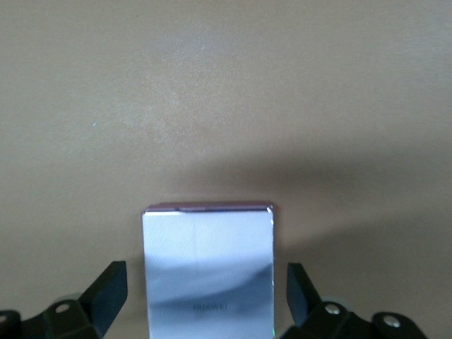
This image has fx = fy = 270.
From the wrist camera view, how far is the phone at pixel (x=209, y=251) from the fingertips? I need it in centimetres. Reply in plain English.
It's 1.8 cm.

